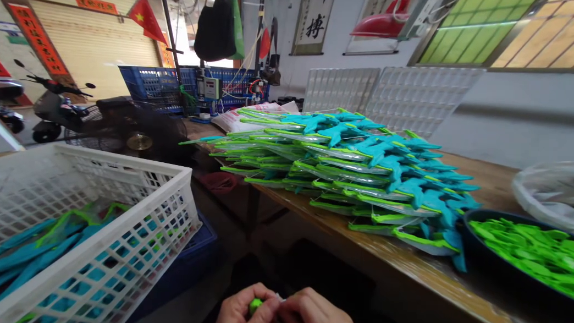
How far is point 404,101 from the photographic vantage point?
0.929 m

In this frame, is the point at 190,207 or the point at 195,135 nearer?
the point at 190,207

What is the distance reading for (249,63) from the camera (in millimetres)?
1481

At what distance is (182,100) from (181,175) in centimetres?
123.5

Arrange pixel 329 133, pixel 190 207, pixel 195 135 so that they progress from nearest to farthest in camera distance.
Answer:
pixel 329 133 → pixel 190 207 → pixel 195 135

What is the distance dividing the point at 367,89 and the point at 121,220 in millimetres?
1206

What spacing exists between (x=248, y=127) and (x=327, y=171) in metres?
0.699

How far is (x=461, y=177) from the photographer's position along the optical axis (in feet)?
2.370

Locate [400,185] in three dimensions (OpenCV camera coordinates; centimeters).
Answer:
(30.0, 8.7, 53.4)

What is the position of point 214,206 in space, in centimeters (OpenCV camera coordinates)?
(-57.7, 47.0, 132.4)

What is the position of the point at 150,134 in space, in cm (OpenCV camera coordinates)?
(-134.3, -34.8, 150.6)

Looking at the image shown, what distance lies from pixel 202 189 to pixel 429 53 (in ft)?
8.641

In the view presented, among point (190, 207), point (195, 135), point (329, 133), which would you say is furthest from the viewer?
point (195, 135)

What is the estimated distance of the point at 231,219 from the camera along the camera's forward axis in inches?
49.18

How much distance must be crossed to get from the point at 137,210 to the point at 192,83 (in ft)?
4.651

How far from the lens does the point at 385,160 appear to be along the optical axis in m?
0.553

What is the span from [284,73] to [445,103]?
2459mm

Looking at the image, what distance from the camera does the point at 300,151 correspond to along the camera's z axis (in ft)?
1.847

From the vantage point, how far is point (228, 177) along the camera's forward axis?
5.058 ft

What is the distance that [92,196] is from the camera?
2.558 ft

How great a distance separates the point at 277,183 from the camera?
616 millimetres
